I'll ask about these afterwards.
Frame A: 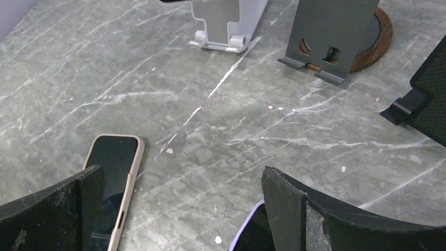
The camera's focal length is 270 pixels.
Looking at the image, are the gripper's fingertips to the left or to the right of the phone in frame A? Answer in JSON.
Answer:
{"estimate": "right"}
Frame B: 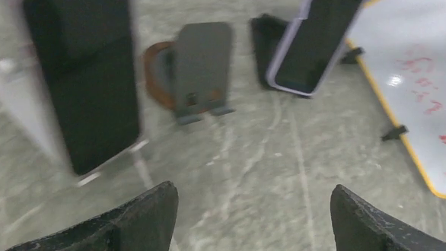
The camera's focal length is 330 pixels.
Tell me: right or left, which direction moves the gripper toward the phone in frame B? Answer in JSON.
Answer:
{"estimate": "right"}
